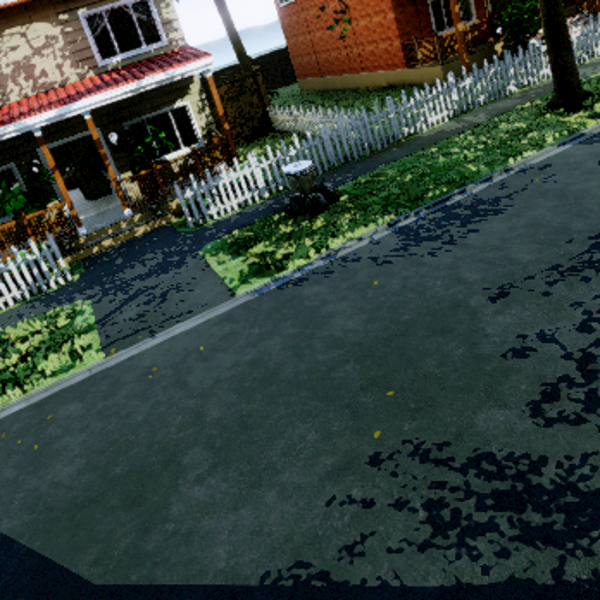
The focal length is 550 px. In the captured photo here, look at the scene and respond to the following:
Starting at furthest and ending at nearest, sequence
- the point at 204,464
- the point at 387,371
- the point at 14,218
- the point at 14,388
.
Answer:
1. the point at 14,218
2. the point at 14,388
3. the point at 387,371
4. the point at 204,464

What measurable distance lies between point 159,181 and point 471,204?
793cm

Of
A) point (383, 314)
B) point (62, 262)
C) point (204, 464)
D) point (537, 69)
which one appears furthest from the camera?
point (537, 69)

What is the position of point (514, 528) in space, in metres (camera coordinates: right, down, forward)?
(1.55, 1.62, 4.40)

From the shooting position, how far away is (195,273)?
10.4m

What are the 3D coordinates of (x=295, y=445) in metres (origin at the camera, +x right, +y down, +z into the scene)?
(-0.06, 1.40, 5.77)

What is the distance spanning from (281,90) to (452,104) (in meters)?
17.7

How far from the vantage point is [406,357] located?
648 cm

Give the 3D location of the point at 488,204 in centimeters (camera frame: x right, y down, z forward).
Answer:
(322, -170, 951)

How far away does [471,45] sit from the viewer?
18.2m

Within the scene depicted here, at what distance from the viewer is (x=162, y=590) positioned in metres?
4.78

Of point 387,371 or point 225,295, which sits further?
point 225,295

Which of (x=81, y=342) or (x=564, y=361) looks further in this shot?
(x=81, y=342)

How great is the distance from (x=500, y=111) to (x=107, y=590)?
1355 centimetres

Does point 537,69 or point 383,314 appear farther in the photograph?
point 537,69

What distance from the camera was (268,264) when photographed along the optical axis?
9.95 m

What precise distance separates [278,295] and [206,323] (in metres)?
1.22

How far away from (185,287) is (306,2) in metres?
19.2

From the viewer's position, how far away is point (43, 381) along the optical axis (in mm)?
8432

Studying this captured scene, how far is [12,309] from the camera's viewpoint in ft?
37.8

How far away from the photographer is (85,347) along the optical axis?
9134 mm

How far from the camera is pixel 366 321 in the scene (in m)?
7.39

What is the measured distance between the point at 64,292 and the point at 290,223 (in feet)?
16.4
